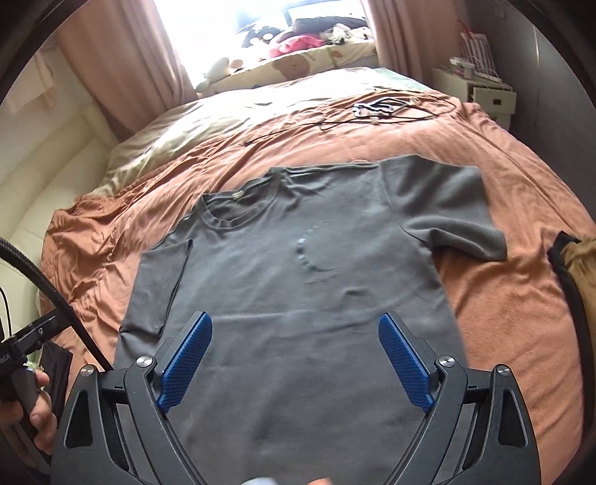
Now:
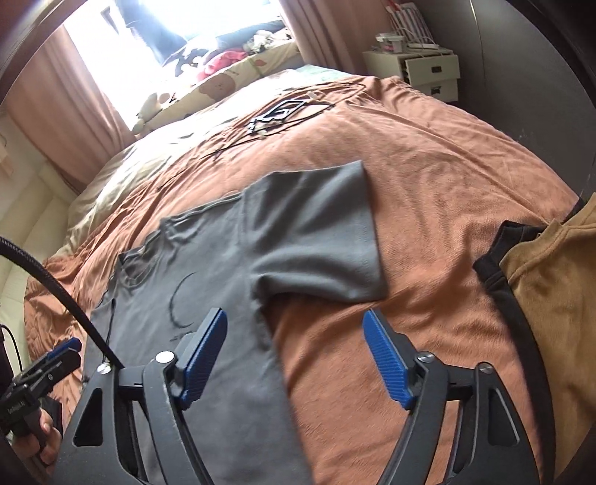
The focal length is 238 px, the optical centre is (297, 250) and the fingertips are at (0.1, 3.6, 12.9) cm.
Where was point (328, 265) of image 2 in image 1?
[471, 232]
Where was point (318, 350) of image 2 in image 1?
[470, 291]
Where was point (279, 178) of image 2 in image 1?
[419, 161]
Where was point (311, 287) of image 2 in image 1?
[465, 244]
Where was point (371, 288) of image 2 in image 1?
[498, 252]
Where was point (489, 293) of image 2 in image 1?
[555, 270]
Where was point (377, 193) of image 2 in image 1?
[487, 193]
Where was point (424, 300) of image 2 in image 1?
[525, 266]
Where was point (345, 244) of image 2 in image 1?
[476, 221]
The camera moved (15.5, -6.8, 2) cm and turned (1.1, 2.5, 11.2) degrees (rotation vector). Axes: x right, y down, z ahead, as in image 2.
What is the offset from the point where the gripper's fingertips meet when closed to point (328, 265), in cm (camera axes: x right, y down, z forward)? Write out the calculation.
Match in image 1: (471, 232)
Lens distortion: too large to triangulate
Depth by eye ~ 22.1 cm
Right of the camera = (x - centre x) * depth / focal length = (328 - 297) * 22.1 / 238 = 2.9 cm
Down from the camera = (y - centre y) * depth / focal length = (265 - 250) * 22.1 / 238 = 1.4 cm
Offset = (right, down, depth) - fingertips = (2.9, 1.4, 22.1) - (0.1, 3.6, 12.9) = (2.8, -2.2, 9.2) cm
Between the fingers? no
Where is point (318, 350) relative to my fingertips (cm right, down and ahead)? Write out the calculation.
Match in image 1: (470, 291)
Lens distortion: too large to triangulate
Depth by eye ~ 19.2 cm
Right of the camera ~ 1.9 cm
Down from the camera ~ 8.6 cm
Offset = (right, down, depth) - fingertips = (1.9, 8.6, 19.2) - (0.1, 3.6, 12.9) = (1.8, 5.0, 6.3) cm
Between the fingers? no
